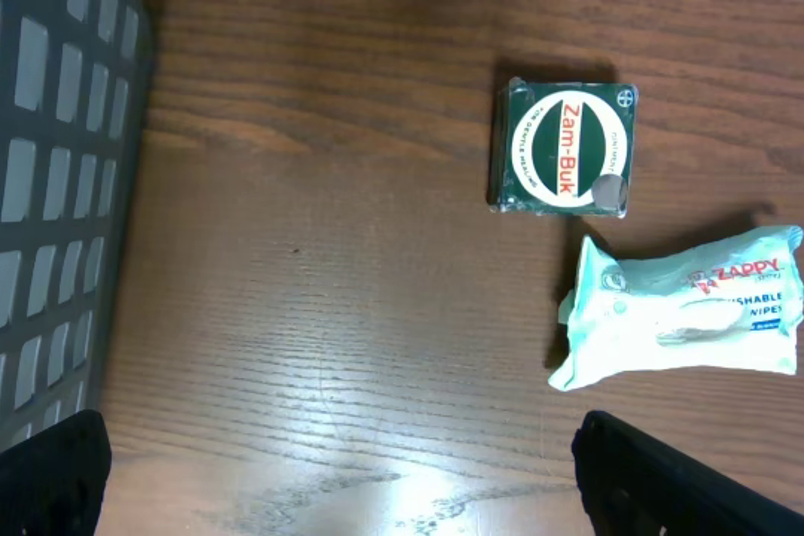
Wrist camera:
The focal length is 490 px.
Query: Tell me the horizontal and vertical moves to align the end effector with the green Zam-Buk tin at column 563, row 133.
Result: right: 11.0 centimetres; up: 2.9 centimetres
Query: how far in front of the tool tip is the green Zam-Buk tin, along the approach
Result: ~16.8 centimetres
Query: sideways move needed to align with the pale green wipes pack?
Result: right: 17.2 centimetres
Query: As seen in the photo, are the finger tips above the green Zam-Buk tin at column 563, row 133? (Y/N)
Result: N
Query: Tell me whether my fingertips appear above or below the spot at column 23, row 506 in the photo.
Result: above
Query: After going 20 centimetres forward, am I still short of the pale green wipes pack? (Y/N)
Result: N
